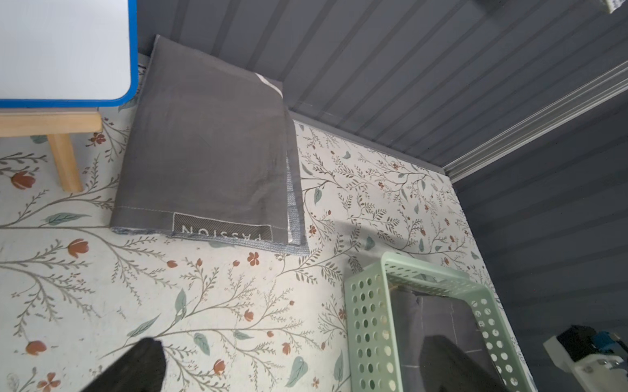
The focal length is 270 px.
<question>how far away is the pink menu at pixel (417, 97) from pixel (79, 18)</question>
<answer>not in the image</answer>
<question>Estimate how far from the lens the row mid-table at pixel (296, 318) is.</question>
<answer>row mid-table not found</answer>
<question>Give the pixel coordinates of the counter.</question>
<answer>(26, 273)</answer>
